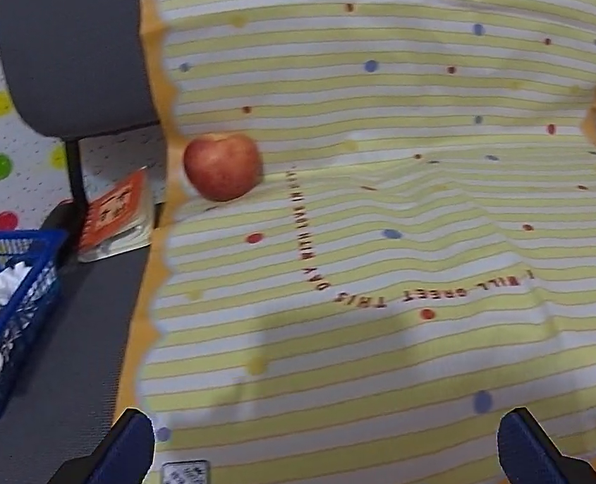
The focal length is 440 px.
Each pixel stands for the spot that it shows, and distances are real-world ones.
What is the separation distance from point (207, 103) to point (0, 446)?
374 millimetres

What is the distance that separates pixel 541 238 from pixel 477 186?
0.094 m

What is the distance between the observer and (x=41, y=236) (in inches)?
12.73

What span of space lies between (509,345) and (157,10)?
0.434 metres

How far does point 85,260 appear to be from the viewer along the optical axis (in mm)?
384

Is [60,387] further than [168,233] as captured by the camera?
No

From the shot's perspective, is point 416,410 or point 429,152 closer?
point 416,410

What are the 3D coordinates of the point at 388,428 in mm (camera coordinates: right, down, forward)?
(48, 100, 216)

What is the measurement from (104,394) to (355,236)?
0.734ft

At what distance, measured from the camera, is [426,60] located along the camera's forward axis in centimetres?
44.0

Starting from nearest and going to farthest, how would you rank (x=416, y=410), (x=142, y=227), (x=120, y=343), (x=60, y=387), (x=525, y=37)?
(x=416, y=410)
(x=60, y=387)
(x=120, y=343)
(x=142, y=227)
(x=525, y=37)

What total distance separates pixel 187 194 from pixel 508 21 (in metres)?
0.418

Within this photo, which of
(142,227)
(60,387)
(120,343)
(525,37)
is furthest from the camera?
(525,37)

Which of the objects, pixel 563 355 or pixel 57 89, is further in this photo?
pixel 57 89

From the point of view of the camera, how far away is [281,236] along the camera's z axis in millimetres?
370

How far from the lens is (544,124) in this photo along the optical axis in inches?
20.00

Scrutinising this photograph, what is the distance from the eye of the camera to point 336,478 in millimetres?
201

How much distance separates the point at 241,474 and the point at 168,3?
1.386ft

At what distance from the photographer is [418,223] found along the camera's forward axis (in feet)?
1.195

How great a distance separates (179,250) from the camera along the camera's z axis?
380 mm

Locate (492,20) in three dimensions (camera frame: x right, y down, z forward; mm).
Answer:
(216, -261, 419)

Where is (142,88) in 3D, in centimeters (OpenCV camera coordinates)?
(-16.6, -16.7, 42.6)

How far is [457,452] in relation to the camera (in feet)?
0.677
